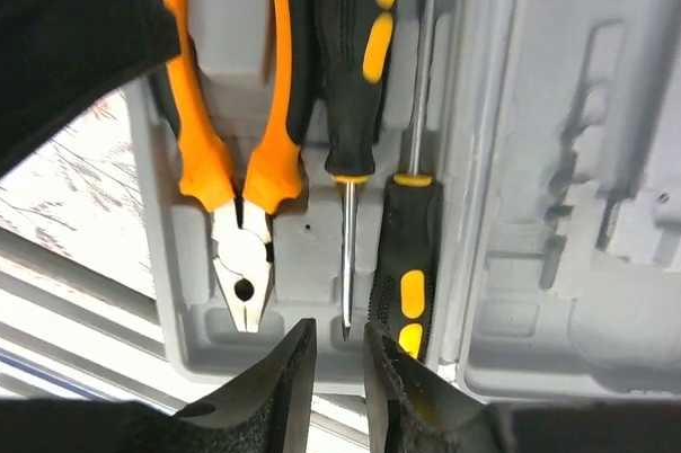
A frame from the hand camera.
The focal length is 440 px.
Is the robot's tool lined up with the screwdriver at (353, 26), allowing 41 mm of error?
Nope.
From the jaws, how far left or right is the pliers at (273, 179) in mm? Just the number. Count left as positive.
24
How far forward along the approach axis does the screwdriver at (353, 26) sit relative to the gripper's fingertips in mm? Just the number.
61
How far should I advance the hand so its fingertips are level with the pliers at (273, 179) in mm? Just the number.
48
